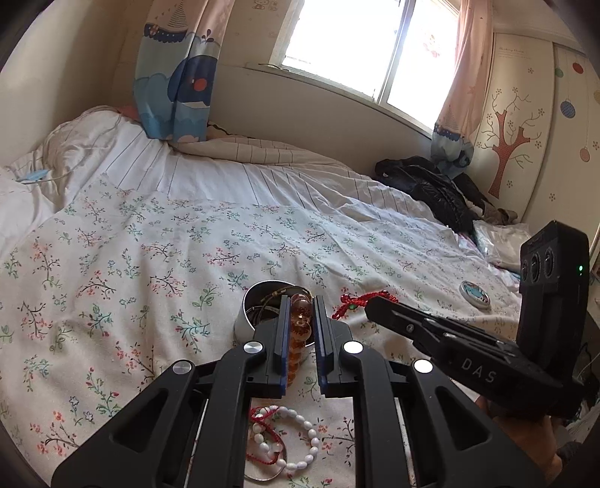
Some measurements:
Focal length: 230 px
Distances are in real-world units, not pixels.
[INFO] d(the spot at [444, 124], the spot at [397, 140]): 35 cm
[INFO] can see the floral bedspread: yep
